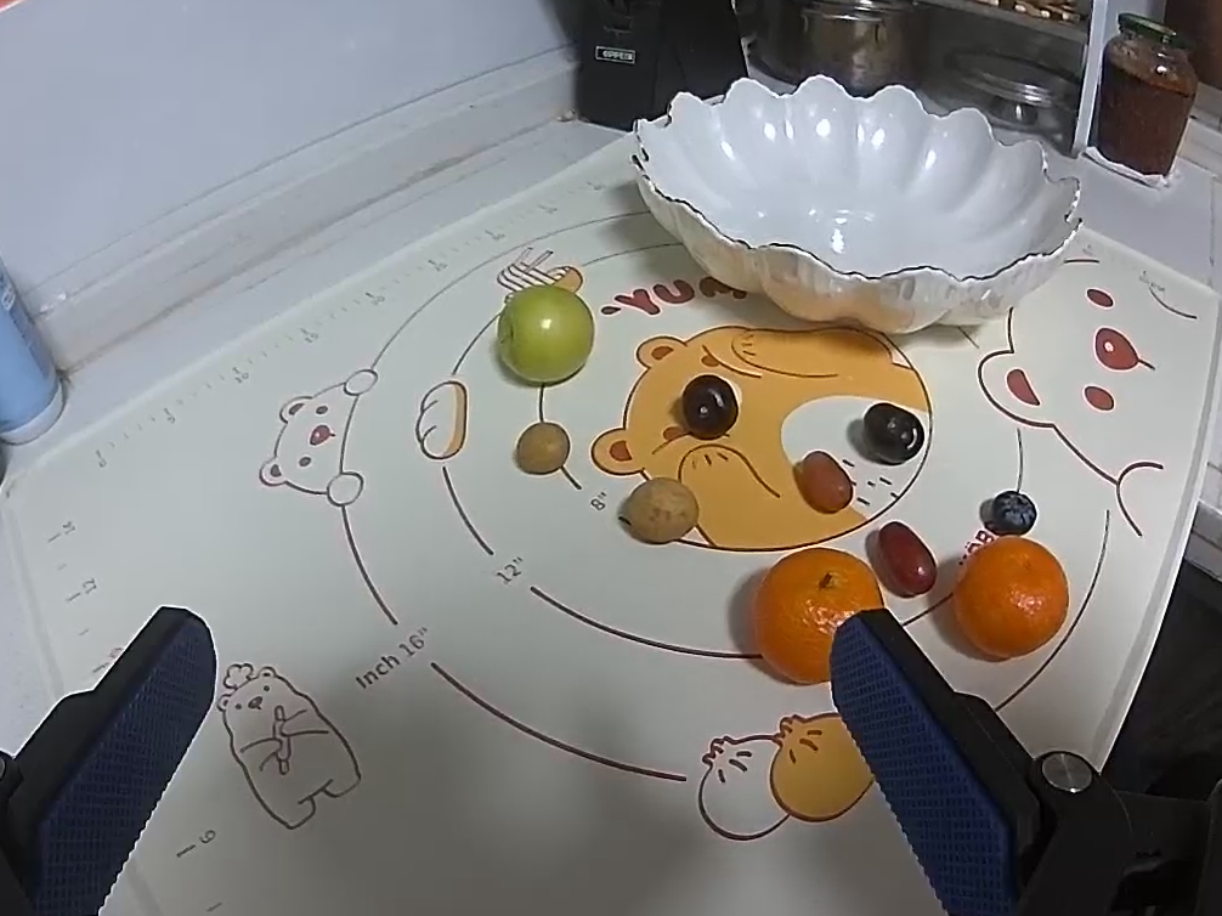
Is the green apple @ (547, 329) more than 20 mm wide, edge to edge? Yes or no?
Yes
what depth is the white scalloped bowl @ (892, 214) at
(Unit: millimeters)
468 mm
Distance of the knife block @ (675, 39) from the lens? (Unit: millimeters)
580 mm
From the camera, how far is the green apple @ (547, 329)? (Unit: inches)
14.1 in
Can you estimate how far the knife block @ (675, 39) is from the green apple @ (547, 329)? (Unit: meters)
0.375 m
